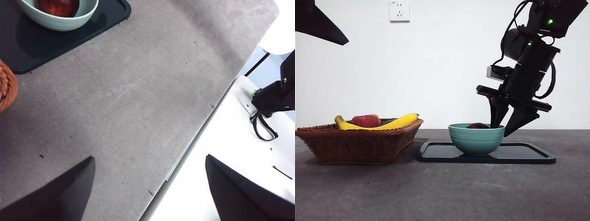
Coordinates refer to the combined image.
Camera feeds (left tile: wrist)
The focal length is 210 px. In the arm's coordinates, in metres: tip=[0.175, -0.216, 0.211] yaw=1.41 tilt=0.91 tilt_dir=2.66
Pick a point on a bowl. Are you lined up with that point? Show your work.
Bowl: pixel (65, 21)
Where the gripper would land if lowered vertically: (98, 196)
Error right in the picture: about -0.082 m
Error up in the picture: about 0.221 m
Picture right, in the arm's axes = (cos(yaw), sin(yaw)) = (cos(1.41), sin(1.41)) = (0.160, 0.987)
Picture up, in the arm's axes = (-sin(yaw), cos(yaw)) = (-0.987, 0.160)
Move = error right * picture right + error up * picture up = -0.082 * (0.160, 0.987) + 0.221 * (-0.987, 0.160) = (-0.231, -0.046) m
New position = tip + move = (0.175, -0.216) + (-0.231, -0.046) = (-0.056, -0.262) m
Length of the move = sqrt((-0.231)^2 + (-0.046)^2) = 0.236 m
Lined up (within 0.02 m)? 0.236 >= 0.02, so no
